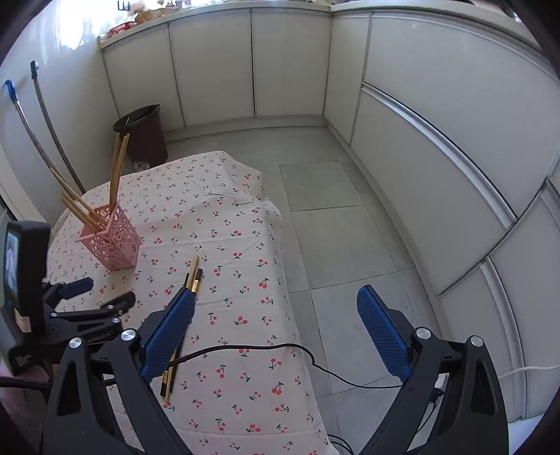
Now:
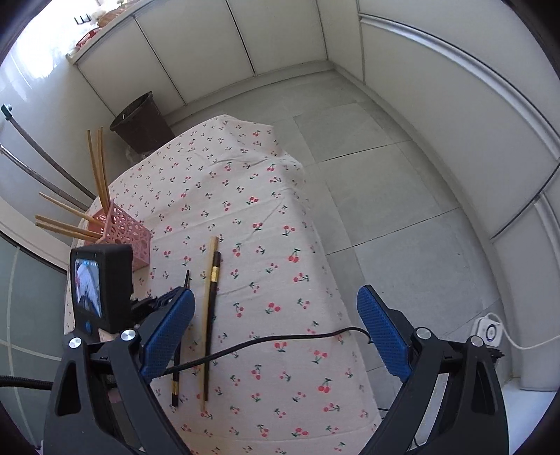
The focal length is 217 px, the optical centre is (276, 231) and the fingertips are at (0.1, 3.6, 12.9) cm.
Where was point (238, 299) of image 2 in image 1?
[213, 310]
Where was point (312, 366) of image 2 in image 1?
[268, 371]
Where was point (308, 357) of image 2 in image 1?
[266, 363]
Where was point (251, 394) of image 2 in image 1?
[213, 390]
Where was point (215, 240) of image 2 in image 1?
[197, 258]
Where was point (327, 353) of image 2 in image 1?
[282, 362]
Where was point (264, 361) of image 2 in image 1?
[229, 363]
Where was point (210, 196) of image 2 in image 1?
[201, 221]
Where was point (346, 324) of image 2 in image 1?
[298, 343]
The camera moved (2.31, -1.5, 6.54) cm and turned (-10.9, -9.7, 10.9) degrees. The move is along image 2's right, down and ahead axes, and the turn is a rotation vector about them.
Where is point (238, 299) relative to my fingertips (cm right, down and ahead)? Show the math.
Same point in image 1: (213, 310)
Lens distortion: too large to triangulate
Depth by eye ~ 24.6 cm
Right of the camera ~ -4.4 cm
Down from the camera ~ 8.1 cm
From the fingertips = (right, down, depth) - fingertips = (-4.4, 8.1, 24.6) - (0.1, 3.6, 12.9) = (-4.5, 4.5, 11.7) cm
Between the fingers? no
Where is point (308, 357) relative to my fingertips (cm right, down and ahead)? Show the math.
Same point in image 1: (266, 363)
Lens distortion: too large to triangulate
Depth by eye ~ 19.6 cm
Right of the camera ~ 3.4 cm
Down from the camera ~ 13.1 cm
From the fingertips = (right, down, depth) - fingertips = (3.4, 13.1, 19.6) - (0.1, 3.6, 12.9) = (3.3, 9.5, 6.7) cm
Between the fingers? no
